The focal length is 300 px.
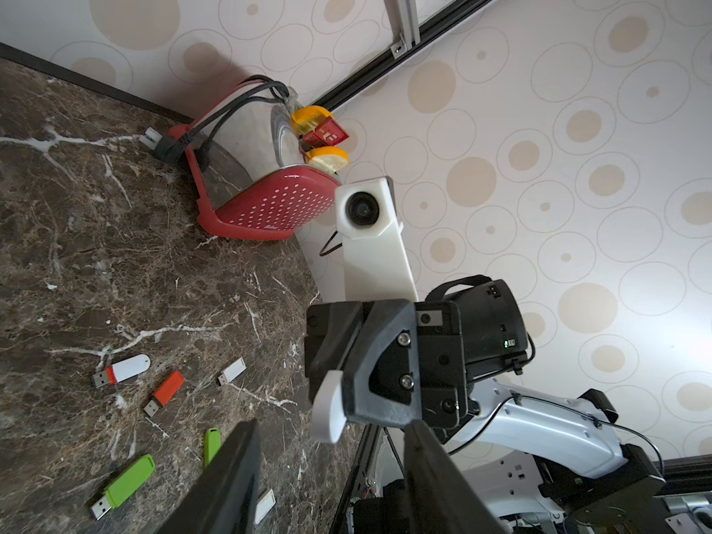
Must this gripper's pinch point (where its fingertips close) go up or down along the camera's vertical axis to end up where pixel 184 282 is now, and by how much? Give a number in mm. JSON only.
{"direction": "up", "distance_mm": 31}

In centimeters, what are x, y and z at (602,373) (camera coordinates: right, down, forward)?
(53.9, 22.0, 71.3)

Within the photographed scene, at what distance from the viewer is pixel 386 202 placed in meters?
0.185

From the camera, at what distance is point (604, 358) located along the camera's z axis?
708 millimetres

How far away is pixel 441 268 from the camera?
2.496 feet

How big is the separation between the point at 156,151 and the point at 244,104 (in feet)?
0.468

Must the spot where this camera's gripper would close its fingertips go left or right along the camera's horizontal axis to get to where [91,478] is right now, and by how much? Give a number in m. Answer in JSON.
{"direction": "left", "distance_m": 0.218}

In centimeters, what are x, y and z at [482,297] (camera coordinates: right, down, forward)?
(10.1, 2.3, 25.5)

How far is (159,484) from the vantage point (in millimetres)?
282

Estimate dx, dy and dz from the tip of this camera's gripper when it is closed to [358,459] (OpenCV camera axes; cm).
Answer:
(1.2, 33.8, 55.3)

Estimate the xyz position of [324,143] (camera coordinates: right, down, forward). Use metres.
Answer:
(-0.056, -0.193, 0.499)

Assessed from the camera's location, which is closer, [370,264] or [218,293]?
[370,264]

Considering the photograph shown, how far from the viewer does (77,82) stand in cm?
35.6

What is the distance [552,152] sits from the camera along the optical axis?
2.205 ft

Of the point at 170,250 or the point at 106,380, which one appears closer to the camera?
the point at 106,380

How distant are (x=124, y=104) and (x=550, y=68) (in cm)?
78.8

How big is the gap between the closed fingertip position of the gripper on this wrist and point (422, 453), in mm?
30

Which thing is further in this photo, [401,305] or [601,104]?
[601,104]

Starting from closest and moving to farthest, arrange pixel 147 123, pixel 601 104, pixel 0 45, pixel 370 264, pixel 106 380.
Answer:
pixel 370 264 → pixel 106 380 → pixel 0 45 → pixel 147 123 → pixel 601 104

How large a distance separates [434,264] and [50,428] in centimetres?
71.0

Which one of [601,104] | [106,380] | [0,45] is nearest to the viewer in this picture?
[106,380]

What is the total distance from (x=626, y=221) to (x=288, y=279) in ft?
2.320

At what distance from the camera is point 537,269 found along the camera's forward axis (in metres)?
0.712

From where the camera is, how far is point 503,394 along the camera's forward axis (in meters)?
0.333

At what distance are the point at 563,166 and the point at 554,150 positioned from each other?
0.037 metres

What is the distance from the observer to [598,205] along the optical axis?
2.194 feet

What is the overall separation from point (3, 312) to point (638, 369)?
102.1 cm
